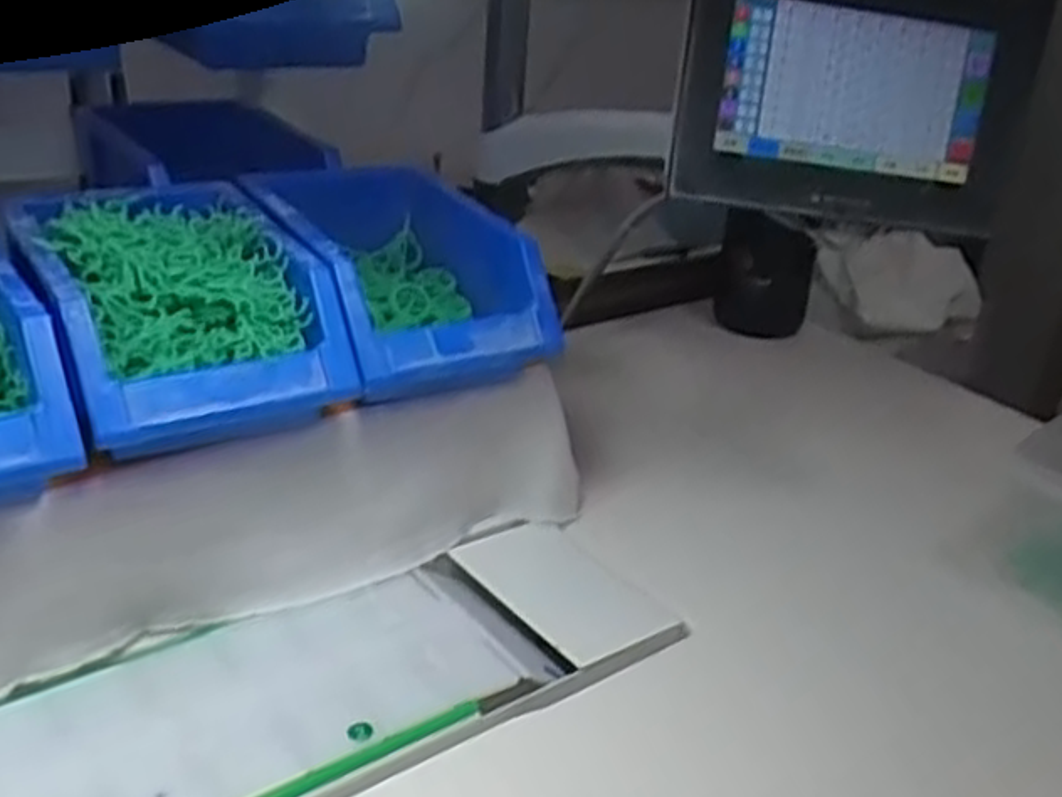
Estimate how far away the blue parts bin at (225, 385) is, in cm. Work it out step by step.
Edge pixels: (62, 349), (333, 278)
True size ≈ 14.0 cm
Apparent size = √((333 - 62)² + (349 - 278)²) = 280 px
Focal length ≈ 1100 px
Depth = focal length × true size / apparent size = 1100 × 14.0 / 280 = 55.0 cm
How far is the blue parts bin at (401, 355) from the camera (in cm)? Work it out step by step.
Edge pixels: (239, 180), (558, 351)
True size ≈ 21.1 cm
Apparent size = √((558 - 239)² + (351 - 180)²) = 362 px
Depth = focal length × true size / apparent size = 1100 × 21.1 / 362 = 64.1 cm
